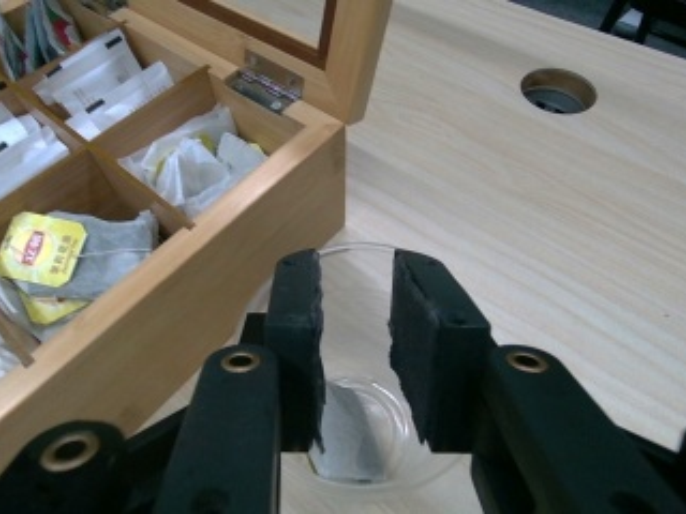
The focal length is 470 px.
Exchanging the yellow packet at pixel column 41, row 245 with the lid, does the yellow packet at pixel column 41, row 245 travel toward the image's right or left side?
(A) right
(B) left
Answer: (A)
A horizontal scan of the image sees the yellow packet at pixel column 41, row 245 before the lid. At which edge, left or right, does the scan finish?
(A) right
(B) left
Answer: (A)
